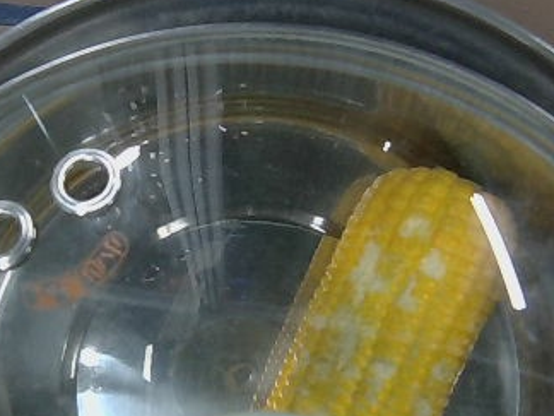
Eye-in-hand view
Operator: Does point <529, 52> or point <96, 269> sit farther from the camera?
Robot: Point <96, 269>.
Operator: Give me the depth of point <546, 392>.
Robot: 23.5cm.
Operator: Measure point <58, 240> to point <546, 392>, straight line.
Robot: 14.8cm.
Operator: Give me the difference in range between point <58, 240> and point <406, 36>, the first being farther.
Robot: 3.0cm.
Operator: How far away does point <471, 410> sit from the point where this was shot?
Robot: 25.1cm.
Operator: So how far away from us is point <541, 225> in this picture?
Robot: 21.6cm.
